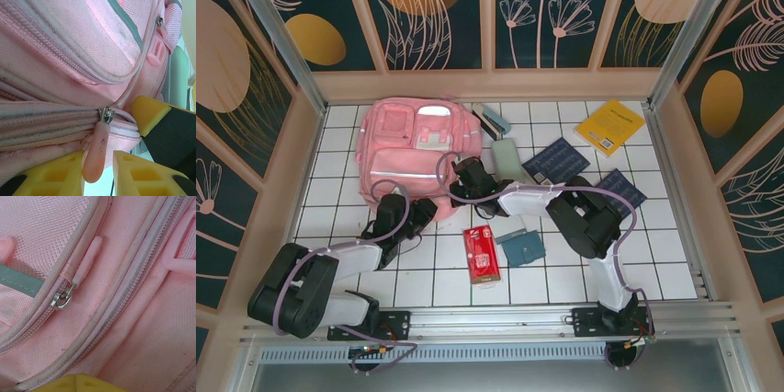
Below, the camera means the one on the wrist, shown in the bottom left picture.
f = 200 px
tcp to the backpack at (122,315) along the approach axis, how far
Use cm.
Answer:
1 cm or so.
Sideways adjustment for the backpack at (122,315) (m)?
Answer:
About 0.02 m to the right.
